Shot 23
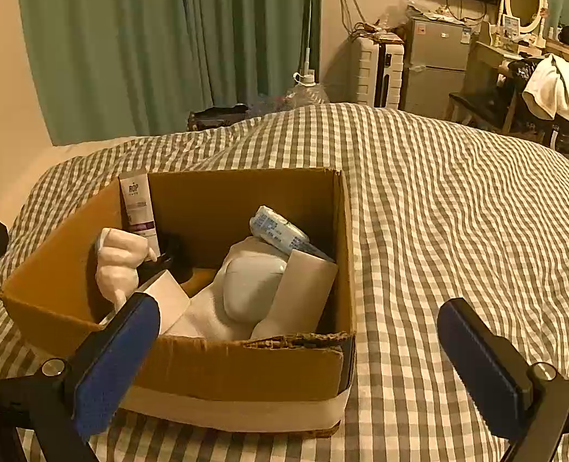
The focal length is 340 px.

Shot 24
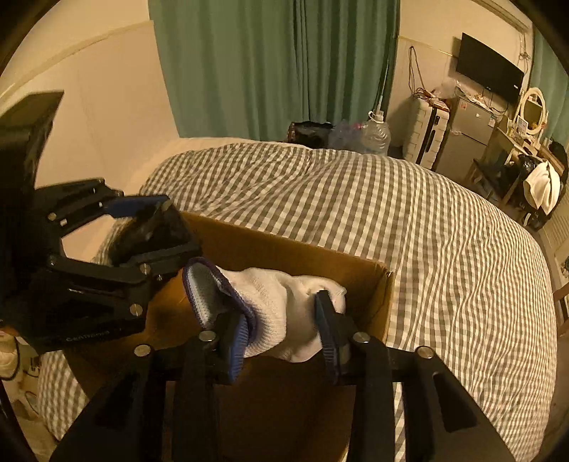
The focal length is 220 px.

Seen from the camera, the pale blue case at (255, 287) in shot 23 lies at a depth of 23.3 centimeters.
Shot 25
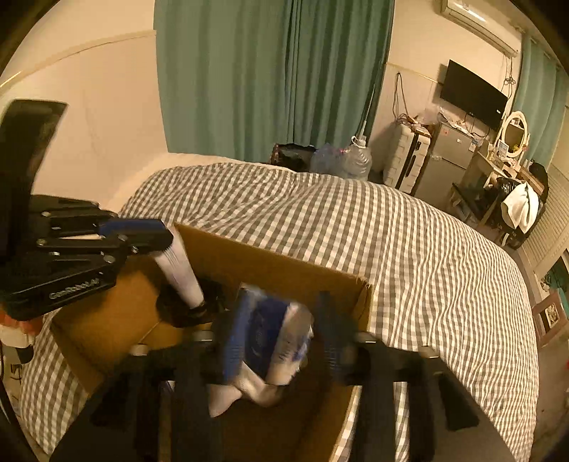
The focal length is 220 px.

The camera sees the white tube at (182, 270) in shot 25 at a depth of 18.5 centimeters.
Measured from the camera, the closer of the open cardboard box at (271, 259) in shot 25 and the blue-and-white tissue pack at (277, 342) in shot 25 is the blue-and-white tissue pack.
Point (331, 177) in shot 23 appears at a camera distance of 28.8 centimeters.
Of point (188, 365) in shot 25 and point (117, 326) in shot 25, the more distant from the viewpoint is point (117, 326) in shot 25.
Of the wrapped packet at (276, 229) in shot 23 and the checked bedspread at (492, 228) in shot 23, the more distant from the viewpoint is the checked bedspread.
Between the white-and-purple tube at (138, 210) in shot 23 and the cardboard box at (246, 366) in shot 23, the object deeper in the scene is the white-and-purple tube.
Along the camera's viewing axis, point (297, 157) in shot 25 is 202.2 centimeters out.
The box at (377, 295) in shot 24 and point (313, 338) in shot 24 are 7.0 centimeters apart.
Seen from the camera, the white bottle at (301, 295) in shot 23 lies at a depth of 20.7 centimeters.
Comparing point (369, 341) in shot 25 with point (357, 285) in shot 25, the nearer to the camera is point (369, 341) in shot 25.
